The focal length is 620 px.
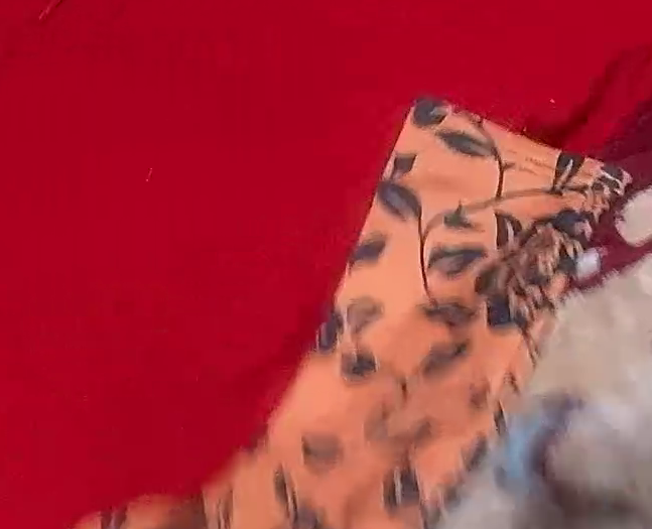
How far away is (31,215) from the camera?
14.06 inches

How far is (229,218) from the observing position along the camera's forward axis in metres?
0.320

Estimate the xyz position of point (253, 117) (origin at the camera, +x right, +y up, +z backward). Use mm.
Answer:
(-39, 82, -333)

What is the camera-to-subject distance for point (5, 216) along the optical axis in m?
0.360

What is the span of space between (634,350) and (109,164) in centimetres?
29.7

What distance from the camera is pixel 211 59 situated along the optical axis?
0.340 m

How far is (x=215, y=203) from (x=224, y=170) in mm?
19

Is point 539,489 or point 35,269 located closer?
point 539,489

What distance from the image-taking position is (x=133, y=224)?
33.6 cm

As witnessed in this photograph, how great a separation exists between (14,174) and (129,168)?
0.280 ft

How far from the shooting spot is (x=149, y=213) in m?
0.335

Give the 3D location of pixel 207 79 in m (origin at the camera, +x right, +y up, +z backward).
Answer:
(-0.066, 0.109, -0.340)

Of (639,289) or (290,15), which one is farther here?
(290,15)

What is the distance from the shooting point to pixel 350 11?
329 millimetres

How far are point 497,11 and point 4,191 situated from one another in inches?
12.17

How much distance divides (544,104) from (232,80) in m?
0.166

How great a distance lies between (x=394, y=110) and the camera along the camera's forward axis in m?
0.312

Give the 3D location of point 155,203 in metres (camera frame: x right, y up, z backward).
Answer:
(-0.093, 0.037, -0.335)

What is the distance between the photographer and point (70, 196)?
1.153ft

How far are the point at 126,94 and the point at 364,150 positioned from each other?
0.484 ft

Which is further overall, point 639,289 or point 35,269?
point 35,269
